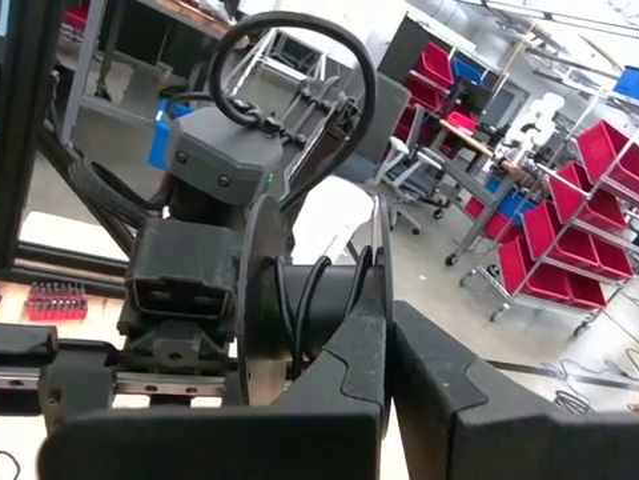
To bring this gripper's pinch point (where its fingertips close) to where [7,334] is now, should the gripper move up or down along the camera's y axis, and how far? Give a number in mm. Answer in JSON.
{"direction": "down", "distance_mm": 24}

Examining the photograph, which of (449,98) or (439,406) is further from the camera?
(449,98)

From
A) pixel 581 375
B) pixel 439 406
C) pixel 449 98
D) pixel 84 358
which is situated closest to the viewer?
pixel 439 406

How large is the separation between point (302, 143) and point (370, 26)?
4.893 m

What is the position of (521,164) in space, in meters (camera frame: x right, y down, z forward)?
(1.633, -0.609, 3.382)

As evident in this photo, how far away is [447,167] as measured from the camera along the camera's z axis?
12.503ft

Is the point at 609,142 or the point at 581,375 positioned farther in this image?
the point at 581,375

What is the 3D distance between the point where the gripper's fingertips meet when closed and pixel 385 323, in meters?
0.021

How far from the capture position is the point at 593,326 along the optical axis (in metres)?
4.011

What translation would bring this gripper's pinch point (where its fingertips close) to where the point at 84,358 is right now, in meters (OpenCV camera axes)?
(-0.128, 0.037, 0.101)

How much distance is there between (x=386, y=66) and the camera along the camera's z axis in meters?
4.554

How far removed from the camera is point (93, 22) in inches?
80.88

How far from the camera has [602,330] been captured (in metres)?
4.026

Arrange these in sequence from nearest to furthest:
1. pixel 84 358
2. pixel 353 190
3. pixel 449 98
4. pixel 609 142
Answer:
pixel 84 358
pixel 353 190
pixel 609 142
pixel 449 98

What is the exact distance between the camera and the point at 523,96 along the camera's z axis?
16.055 feet

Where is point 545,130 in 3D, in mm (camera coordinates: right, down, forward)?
(1738, -846, 3203)

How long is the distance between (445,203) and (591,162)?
1861 mm

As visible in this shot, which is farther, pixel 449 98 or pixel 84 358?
pixel 449 98

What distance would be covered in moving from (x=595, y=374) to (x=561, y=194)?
142.5cm

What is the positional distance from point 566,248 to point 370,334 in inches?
136.38

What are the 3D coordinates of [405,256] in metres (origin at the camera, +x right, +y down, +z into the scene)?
(0.693, 0.133, 3.424)

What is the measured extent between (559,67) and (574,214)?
2.871 metres

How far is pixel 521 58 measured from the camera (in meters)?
4.976

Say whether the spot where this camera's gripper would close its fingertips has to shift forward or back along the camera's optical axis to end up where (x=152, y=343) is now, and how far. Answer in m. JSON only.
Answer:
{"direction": "forward", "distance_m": 0.115}

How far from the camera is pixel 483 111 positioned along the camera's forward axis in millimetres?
4581

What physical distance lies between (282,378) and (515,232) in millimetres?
3588

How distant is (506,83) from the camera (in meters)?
4.957
